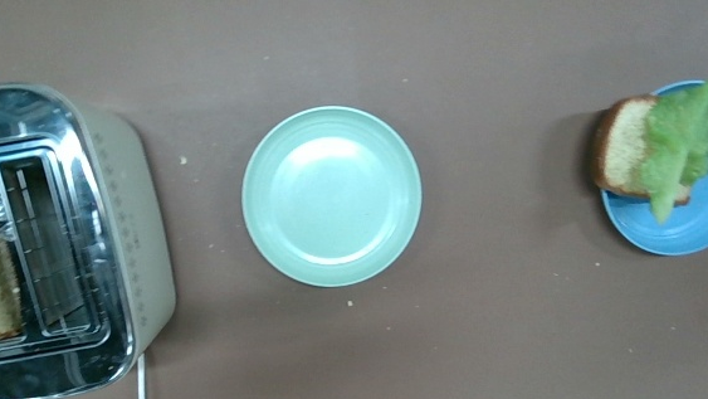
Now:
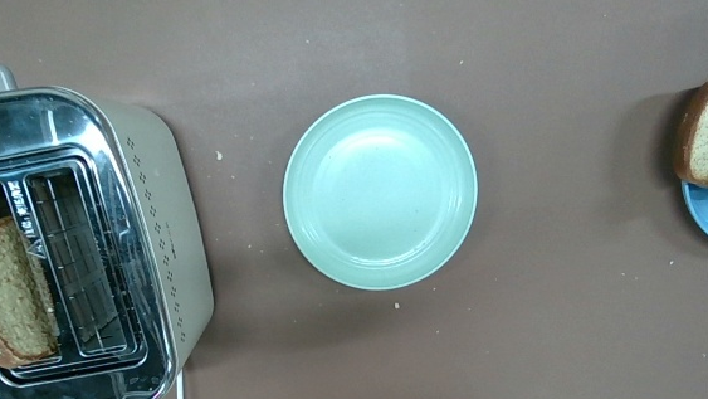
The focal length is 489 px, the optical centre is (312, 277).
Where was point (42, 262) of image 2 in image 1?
[9, 245]
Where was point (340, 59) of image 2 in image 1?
[295, 75]
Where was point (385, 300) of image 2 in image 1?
[339, 297]
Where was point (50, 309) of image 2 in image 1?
[16, 289]
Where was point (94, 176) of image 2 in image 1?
[62, 165]
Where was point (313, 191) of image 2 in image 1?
[271, 195]
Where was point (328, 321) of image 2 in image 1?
[286, 318]
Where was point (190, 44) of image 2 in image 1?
[157, 57]
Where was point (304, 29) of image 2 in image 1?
[263, 47]
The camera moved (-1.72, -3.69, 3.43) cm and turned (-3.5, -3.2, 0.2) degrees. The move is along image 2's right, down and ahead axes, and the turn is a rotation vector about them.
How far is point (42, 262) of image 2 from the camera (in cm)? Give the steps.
Match in image 1: (9, 245)
Lens distortion: small
Without the rotation = (9, 245) rotated by (3.5, 3.2, -0.2) degrees = (44, 217)
Shift in y = 217 − 262 = -45 px
Pixels from centre = 217 − 277 = -60 px
Depth = (focal length × move down − pixels from centre × move ahead) ÷ shift = (489 × (-3.69) − (-60) × 3.43) ÷ (-45) = (-1804.41 − (-205.8)) ÷ (-45) = -1598.61 ÷ (-45) = 35.5 cm
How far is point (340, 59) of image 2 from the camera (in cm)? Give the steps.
Match in image 1: (295, 75)
Lens distortion: small
Without the rotation = (295, 75) rotated by (3.5, 3.2, -0.2) degrees = (321, 39)
Shift in y = 39 − 59 = -20 px
Pixels from centre = 39 − 277 = -238 px
Depth = (focal length × move down − pixels from centre × move ahead) ÷ shift = (489 × (-3.69) − (-238) × 3.43) ÷ (-20) = (-1804.41 − (-816.34)) ÷ (-20) = -988.07 ÷ (-20) = 49.4 cm
